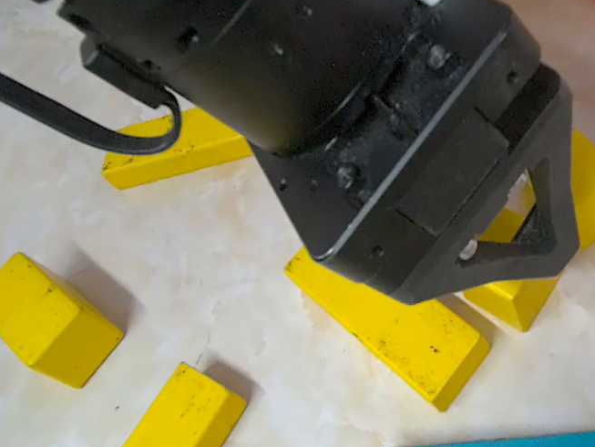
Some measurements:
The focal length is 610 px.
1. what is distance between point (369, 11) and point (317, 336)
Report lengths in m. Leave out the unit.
0.157
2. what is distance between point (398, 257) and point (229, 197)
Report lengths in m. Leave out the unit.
0.204
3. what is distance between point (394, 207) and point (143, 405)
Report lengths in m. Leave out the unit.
0.195
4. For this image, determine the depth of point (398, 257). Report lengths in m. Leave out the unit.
0.138
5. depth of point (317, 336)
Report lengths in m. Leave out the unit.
0.267
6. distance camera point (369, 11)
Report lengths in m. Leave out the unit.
0.136
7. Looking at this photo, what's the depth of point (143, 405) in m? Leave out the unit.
0.290
